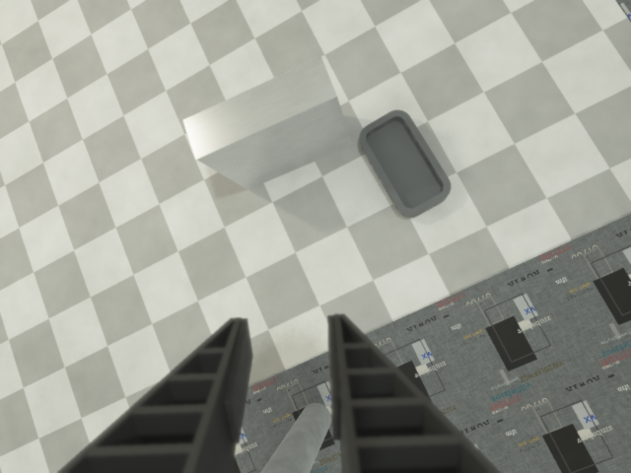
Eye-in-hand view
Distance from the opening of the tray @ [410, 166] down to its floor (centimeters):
1.0 centimetres
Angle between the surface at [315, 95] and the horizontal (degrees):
0 deg
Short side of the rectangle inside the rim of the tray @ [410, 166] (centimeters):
3.7 centimetres
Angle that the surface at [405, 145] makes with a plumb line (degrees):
90 deg
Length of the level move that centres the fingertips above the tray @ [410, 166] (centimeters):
12.6 centimetres
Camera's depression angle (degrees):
77 deg
